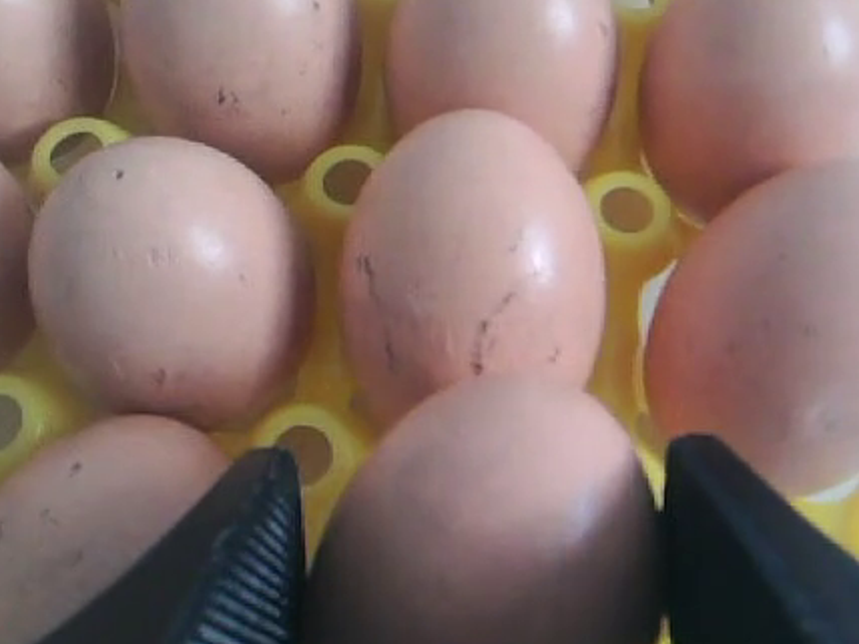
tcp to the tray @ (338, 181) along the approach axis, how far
6.4 cm
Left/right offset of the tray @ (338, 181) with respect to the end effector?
Left: 2.3 cm
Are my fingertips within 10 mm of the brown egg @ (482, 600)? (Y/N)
N
